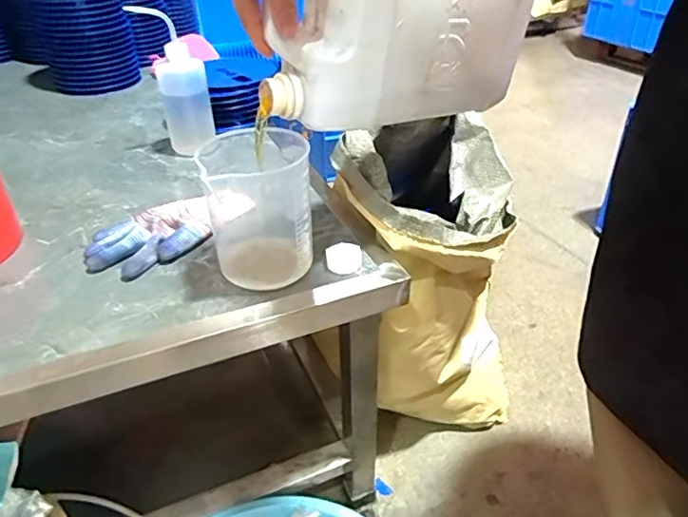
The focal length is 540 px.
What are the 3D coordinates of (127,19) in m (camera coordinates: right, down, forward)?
(-0.489, -0.540, 1.231)

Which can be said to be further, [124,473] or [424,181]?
[424,181]

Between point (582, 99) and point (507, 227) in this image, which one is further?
point (582, 99)

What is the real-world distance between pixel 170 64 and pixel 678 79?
637 millimetres

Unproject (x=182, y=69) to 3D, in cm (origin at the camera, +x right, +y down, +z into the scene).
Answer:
(-23.4, -27.4, 79.1)

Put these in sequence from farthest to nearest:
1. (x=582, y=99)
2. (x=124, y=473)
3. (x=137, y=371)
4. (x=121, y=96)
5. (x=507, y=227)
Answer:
(x=582, y=99) → (x=121, y=96) → (x=124, y=473) → (x=507, y=227) → (x=137, y=371)

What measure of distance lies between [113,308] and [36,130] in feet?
1.806

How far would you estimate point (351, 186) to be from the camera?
0.670 m

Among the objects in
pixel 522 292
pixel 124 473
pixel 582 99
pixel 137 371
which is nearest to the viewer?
pixel 137 371

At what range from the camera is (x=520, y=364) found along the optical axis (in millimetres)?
1068

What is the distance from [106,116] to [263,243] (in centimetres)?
56.6

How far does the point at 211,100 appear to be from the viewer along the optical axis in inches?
33.64

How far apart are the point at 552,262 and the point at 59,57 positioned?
1.266 m

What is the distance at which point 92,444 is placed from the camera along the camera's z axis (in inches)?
32.66

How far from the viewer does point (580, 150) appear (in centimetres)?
177.3

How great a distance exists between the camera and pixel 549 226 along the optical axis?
1482mm

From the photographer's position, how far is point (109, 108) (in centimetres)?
103.1

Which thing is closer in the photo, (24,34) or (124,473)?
(124,473)

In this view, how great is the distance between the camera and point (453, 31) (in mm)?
507

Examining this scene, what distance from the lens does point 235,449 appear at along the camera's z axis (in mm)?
949

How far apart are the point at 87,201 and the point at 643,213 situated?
0.669 metres

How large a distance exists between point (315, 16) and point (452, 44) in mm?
132

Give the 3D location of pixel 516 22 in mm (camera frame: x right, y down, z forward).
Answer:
(172, -235, 542)
